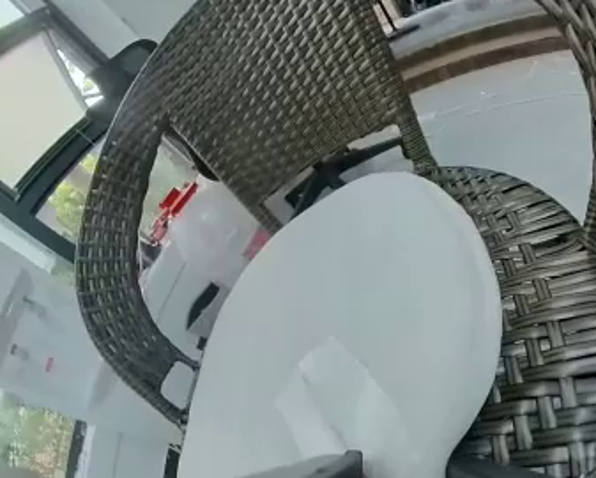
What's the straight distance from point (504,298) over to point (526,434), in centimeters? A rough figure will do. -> I'd say 8 centimeters.
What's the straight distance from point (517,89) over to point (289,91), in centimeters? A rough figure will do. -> I'd say 134 centimeters.
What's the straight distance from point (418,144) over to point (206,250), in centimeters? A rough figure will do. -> I'd say 73 centimeters.
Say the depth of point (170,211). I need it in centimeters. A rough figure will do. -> 88 centimeters from the camera.
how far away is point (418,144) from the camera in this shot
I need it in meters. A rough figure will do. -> It's about 0.29 meters away.
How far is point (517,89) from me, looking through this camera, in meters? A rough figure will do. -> The camera is 1.00 meters from point (517,89).
